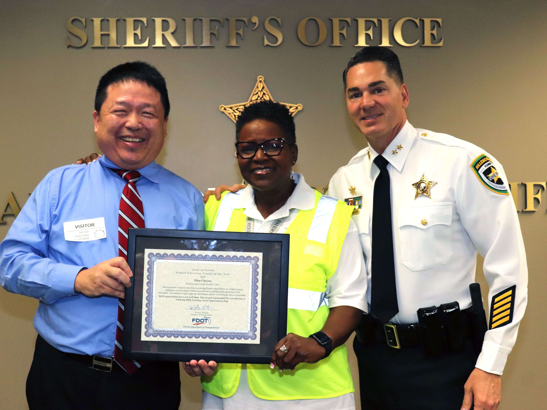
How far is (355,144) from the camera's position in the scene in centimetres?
367

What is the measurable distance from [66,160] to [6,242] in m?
1.94

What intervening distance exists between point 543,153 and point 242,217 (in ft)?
9.72

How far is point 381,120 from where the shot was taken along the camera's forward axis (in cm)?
202

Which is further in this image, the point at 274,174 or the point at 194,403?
the point at 194,403

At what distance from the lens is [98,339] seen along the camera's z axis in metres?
1.65

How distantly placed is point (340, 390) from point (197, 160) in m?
2.33

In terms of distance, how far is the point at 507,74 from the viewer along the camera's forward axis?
3697 millimetres

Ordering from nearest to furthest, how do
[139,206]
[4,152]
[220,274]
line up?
[220,274], [139,206], [4,152]

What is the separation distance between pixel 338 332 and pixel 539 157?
2.94 meters

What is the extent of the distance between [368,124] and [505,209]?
651mm

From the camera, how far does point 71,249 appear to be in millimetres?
1716

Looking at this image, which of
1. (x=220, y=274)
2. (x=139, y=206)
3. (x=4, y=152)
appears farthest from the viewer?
(x=4, y=152)

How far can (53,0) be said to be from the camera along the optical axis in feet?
11.3

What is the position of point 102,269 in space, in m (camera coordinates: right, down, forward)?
(-0.56, 0.21, 1.51)

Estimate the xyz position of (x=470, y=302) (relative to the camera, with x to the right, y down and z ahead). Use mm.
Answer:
(818, 407, 1941)

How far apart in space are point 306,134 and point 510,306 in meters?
2.18

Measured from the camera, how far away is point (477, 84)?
12.1ft

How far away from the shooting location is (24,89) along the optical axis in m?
3.45

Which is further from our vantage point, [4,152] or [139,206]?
[4,152]

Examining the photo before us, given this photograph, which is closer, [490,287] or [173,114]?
[490,287]

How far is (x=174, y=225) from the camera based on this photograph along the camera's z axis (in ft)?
6.08

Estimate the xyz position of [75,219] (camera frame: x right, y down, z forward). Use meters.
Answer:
(-0.75, 0.05, 1.73)
